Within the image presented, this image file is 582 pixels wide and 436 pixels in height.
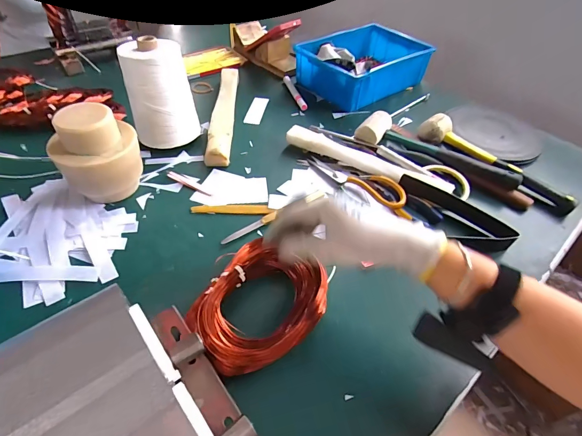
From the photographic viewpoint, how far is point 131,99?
565 millimetres

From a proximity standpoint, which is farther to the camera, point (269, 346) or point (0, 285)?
point (0, 285)

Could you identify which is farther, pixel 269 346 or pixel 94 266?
pixel 94 266

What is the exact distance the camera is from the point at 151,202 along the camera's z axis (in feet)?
1.728

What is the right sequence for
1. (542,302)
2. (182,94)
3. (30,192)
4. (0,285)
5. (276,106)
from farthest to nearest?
1. (276,106)
2. (182,94)
3. (30,192)
4. (0,285)
5. (542,302)

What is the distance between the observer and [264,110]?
0.737m

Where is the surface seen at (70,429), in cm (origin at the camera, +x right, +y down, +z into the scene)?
(-10.0, 9.7, 15.5)

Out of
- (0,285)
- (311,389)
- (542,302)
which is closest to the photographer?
(542,302)

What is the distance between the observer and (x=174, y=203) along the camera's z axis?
0.527 metres

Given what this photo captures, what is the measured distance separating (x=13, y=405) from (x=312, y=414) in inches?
9.99

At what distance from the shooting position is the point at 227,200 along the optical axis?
1.760ft

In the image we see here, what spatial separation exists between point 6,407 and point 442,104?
860 millimetres

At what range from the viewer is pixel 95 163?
0.459 meters

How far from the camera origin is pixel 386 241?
303 millimetres

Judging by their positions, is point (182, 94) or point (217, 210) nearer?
point (217, 210)

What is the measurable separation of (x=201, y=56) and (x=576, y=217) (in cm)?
91.5

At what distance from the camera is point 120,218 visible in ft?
1.639

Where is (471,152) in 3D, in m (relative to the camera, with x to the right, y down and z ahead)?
(0.346, -0.127, 0.652)

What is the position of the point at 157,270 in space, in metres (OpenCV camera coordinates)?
(-0.176, 0.069, 0.448)

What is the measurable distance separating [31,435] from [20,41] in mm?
1320

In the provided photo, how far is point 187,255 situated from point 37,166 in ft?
1.188

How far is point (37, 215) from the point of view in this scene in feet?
1.600

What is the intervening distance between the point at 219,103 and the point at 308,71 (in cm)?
22.9
